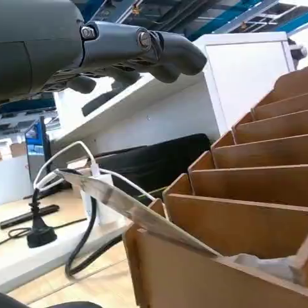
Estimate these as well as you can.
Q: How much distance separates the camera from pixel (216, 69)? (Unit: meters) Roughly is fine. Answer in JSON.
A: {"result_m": 0.41}
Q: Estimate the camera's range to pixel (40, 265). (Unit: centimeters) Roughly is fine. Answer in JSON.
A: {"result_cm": 30}
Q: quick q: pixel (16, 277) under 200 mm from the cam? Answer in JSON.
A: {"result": false}
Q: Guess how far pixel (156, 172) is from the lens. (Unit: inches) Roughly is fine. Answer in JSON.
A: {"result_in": 22}
